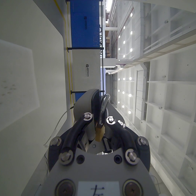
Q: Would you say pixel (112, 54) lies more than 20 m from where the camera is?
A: No
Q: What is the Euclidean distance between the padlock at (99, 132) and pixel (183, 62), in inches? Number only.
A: 188.6
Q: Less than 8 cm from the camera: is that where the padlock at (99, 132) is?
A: No
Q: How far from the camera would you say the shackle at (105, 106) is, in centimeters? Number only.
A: 11.7
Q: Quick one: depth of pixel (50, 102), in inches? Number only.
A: 17.0
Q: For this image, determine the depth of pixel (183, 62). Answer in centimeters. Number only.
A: 318.1
